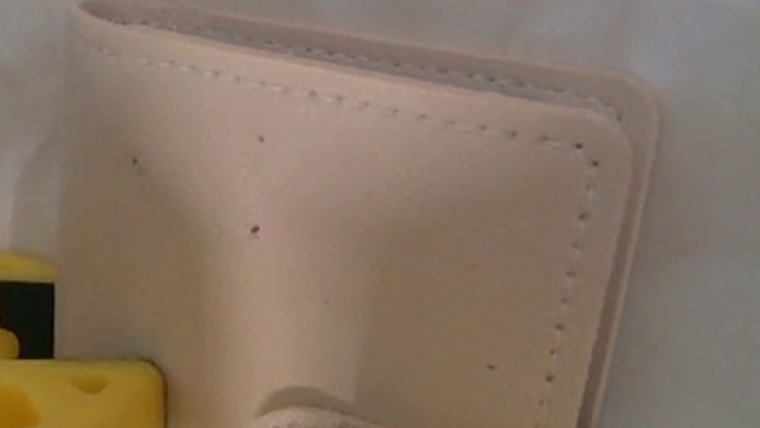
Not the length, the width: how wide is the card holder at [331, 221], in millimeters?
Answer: Roughly 46 mm
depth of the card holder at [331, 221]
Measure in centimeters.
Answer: Roughly 9.1 cm
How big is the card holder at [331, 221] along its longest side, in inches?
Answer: Roughly 2.9 in
